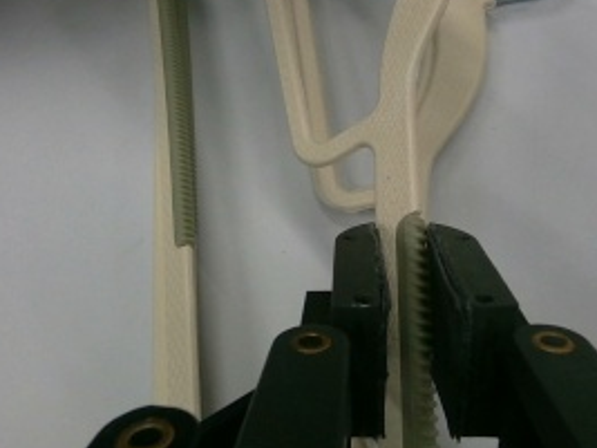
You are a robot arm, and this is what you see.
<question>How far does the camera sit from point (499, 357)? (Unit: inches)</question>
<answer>Roughly 2.8 inches.</answer>
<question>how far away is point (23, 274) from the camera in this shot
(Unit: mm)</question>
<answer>Around 186 millimeters.</answer>
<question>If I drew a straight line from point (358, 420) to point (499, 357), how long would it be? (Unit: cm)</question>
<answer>Estimated: 2.4 centimeters.</answer>
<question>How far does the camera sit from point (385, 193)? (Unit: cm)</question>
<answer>It's 10.3 centimeters away.</answer>
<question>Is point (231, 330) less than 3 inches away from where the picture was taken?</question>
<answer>no</answer>
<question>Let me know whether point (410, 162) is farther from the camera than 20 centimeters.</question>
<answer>no</answer>
